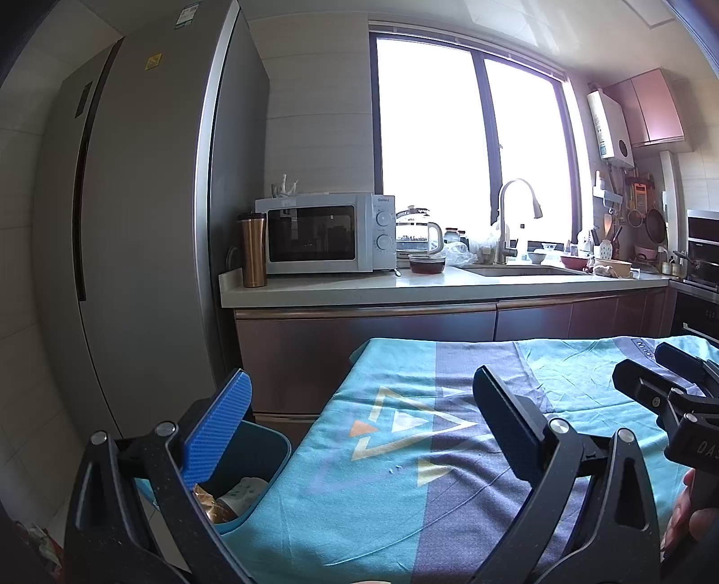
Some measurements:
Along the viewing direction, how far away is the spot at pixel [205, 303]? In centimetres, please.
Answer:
about 59.1 centimetres
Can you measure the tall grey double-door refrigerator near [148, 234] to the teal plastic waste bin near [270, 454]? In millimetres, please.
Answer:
about 570 millimetres
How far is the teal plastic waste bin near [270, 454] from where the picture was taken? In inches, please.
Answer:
about 13.4 inches
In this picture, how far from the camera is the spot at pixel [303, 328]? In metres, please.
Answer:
about 0.690 metres
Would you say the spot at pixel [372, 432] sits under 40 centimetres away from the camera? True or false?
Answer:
true
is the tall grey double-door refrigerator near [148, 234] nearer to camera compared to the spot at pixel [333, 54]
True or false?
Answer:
true
